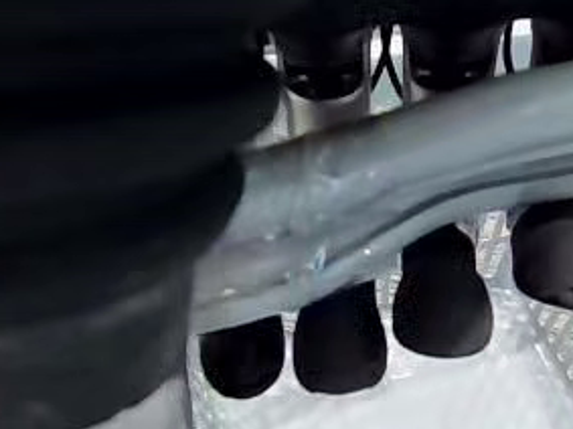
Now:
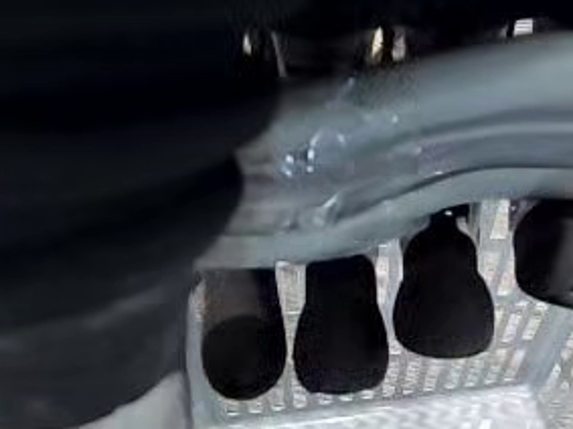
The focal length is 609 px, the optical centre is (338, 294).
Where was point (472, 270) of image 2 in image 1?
on the gripper
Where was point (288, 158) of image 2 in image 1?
moved
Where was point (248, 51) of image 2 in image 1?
on the gripper
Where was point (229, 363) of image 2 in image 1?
on the gripper
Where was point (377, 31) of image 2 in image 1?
on the gripper
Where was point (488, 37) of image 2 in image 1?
on the gripper
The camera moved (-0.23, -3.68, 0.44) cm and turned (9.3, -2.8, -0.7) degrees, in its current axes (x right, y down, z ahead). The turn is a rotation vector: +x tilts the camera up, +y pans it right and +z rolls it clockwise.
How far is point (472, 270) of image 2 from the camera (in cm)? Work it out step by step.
In image 1: it moves with the camera, so can't triangulate
Depth ≈ 12.0 cm
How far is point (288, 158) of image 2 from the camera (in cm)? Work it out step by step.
In image 1: it moved, so can't triangulate
Depth ≈ 7.8 cm
